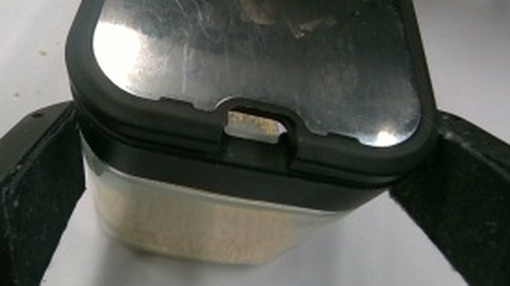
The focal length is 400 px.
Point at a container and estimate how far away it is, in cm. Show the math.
Location: (247, 62)
Endpoints: (71, 80), (427, 80)
Size in pixels = 427 - 71 = 356 px
Actual size ≈ 7.1 cm
Depth = focal length × actual size / size in pixels = 400 × 7.1 / 356 = 8.0 cm
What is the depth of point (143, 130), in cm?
6.8
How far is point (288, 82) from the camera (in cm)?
8.7
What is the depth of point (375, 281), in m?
0.15
